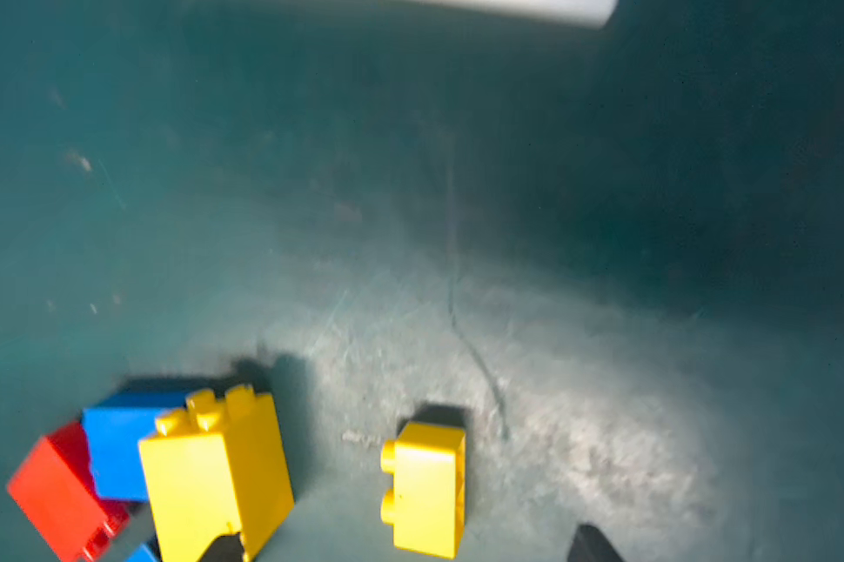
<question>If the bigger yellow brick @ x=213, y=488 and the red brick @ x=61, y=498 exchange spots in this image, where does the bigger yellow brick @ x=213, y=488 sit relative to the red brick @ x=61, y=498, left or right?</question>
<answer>left</answer>
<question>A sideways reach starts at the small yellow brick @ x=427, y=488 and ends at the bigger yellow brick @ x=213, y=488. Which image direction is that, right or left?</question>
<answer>left</answer>
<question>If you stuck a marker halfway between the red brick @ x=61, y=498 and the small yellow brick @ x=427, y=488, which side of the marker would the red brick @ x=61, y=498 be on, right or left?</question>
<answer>left</answer>
